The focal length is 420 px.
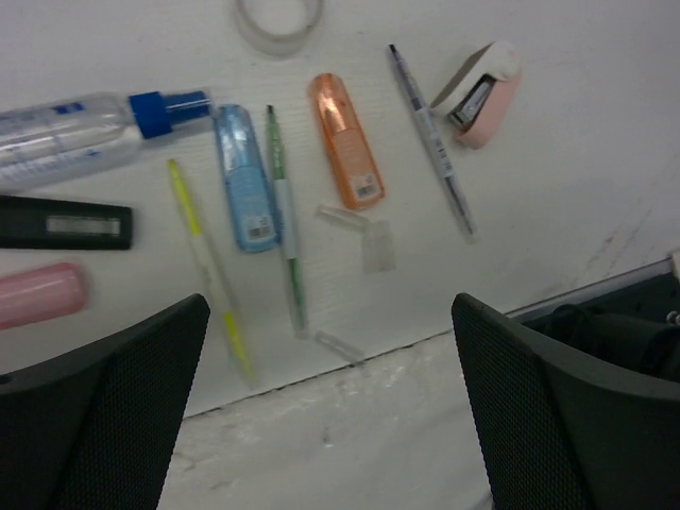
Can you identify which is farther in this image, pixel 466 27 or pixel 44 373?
pixel 466 27

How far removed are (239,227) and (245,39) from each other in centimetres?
11.2

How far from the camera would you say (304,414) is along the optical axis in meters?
0.269

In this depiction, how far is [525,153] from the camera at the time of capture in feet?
1.011

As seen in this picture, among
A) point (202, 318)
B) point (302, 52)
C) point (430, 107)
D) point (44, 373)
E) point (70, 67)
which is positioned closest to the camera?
point (44, 373)

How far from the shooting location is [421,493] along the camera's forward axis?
11.77 inches

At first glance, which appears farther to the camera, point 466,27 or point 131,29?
point 466,27

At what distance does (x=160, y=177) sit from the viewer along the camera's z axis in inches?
9.31

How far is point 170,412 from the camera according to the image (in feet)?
0.391

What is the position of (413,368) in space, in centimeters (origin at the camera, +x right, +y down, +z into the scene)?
(4.7, 7.7, 29.0)

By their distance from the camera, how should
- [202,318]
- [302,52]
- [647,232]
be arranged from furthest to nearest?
[647,232], [302,52], [202,318]

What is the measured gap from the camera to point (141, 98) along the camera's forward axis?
21.0 centimetres

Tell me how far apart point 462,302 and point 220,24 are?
0.702 ft

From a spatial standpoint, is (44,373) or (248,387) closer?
(44,373)

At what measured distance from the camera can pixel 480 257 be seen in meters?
0.304

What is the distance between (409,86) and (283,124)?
0.088 meters

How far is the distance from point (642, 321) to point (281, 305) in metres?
0.244

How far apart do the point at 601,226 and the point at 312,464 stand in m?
0.289

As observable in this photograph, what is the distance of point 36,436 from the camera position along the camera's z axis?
70 millimetres

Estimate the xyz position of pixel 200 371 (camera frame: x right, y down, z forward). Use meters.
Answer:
(-0.089, 0.069, 0.251)

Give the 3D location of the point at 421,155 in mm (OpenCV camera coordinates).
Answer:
(51, -70, 284)

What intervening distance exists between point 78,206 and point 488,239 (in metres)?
0.262

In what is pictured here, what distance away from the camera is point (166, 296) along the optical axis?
0.796 feet
